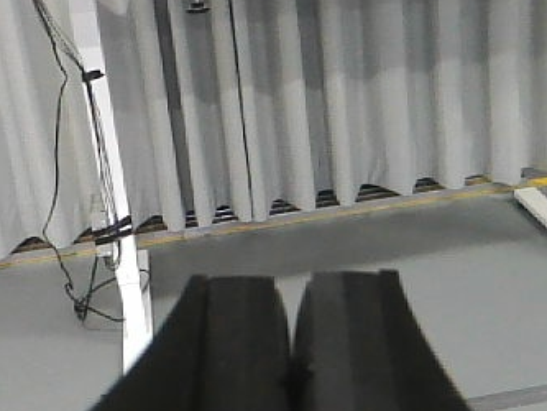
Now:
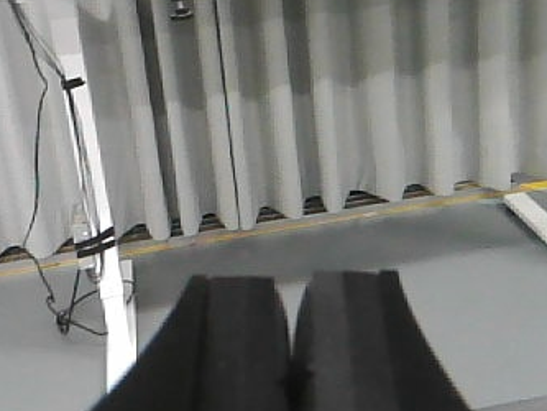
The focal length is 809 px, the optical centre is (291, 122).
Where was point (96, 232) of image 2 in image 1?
[113, 221]
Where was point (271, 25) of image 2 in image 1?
[285, 21]
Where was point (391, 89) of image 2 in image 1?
[403, 85]
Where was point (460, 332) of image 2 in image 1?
[469, 323]
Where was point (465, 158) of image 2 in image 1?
[476, 153]
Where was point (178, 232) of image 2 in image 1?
[192, 223]
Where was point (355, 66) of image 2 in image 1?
[368, 62]
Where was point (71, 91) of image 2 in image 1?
[90, 82]
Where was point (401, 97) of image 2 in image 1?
[413, 93]
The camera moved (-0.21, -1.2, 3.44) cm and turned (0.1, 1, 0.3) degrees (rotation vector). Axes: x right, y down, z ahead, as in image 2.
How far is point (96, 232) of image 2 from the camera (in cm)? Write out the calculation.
In image 1: (113, 221)
Lens distortion: small
Without the rotation = (113, 221) rotated by (-0.1, -1, -0.3) degrees = (99, 224)
Disparity in y = 224 - 232 = -8 px, too small to triangulate
Depth ≈ 155.2 cm
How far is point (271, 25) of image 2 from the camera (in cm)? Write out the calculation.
In image 1: (285, 21)
Lens distortion: small
Without the rotation = (285, 21) rotated by (-0.1, -1, -0.3) degrees = (270, 22)
Disparity in y = 22 - 25 = -3 px, too small to triangulate
Depth ≈ 194.2 cm
